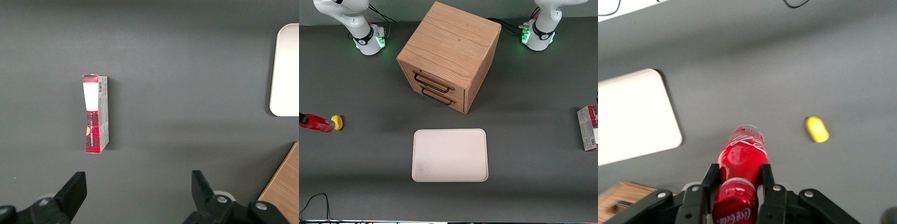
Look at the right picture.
Distance of the point at (x=658, y=207) relative to the bottle at (x=742, y=159)? Answer: They're about 2.4 inches apart.
The bottle at (x=742, y=159) is how far from the camera? Answer: It's roughly 5.4 inches from the lens.
Compute the depth of the point at (x=727, y=120) in camera coordinates. Answer: 22.7 inches.
How far apart are the point at (x=857, y=140) and the point at (x=621, y=169) in real space, point to point? Answer: Close to 31.8 inches.
What distance separates the point at (x=727, y=120) from the point at (x=866, y=110)? Answer: approx 17.1 inches
At what distance from the camera does the point at (x=658, y=207) appear? Answer: Looks like 3.8 inches.
distance camera the point at (x=857, y=140) Answer: About 22.5 inches from the camera.
Is the point at (x=644, y=203) or the point at (x=866, y=110) the nearer one? Answer: The point at (x=644, y=203) is nearer the lens.
